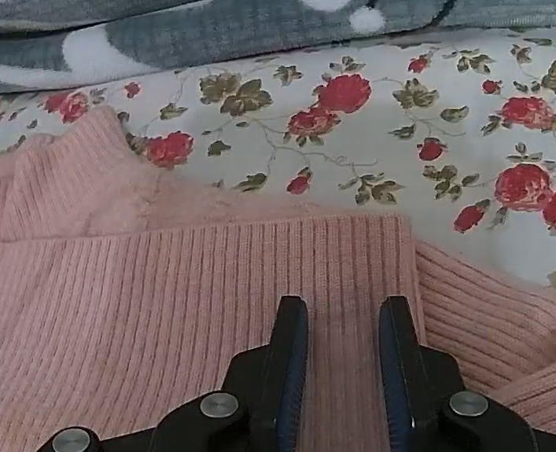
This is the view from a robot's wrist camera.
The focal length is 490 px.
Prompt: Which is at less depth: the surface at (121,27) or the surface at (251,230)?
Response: the surface at (251,230)

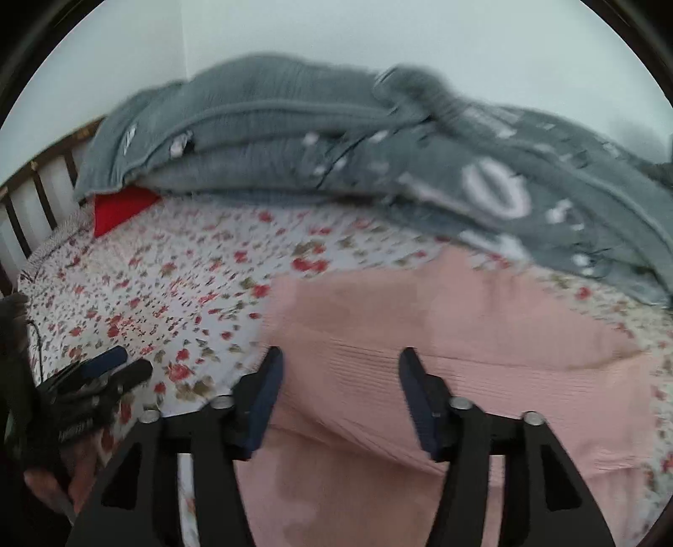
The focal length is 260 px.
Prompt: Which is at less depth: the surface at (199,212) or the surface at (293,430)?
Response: the surface at (293,430)

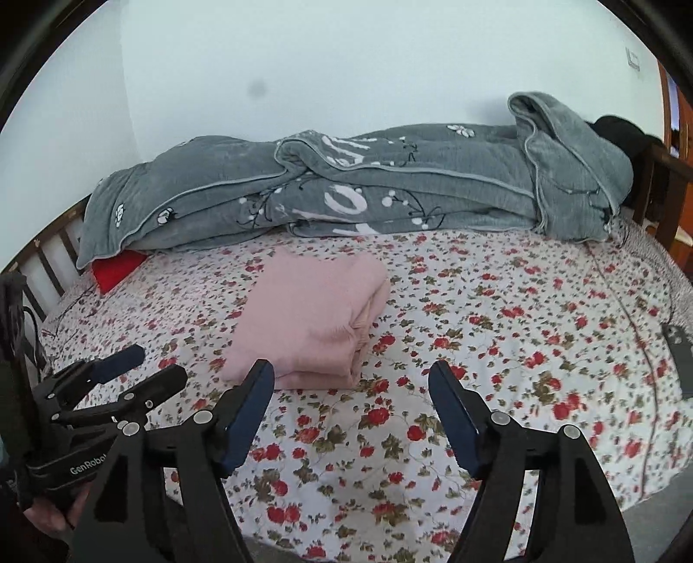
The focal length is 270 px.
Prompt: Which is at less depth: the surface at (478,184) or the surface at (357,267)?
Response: the surface at (357,267)

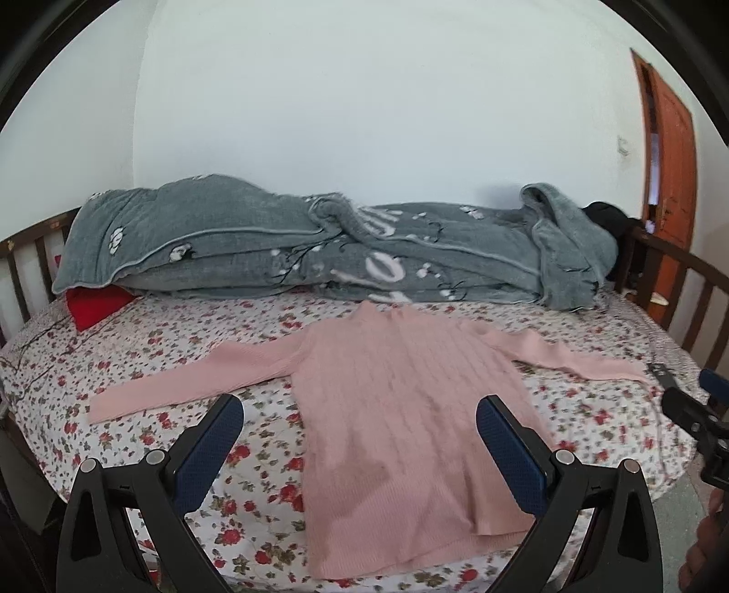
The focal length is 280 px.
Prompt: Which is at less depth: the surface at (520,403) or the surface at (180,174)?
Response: the surface at (520,403)

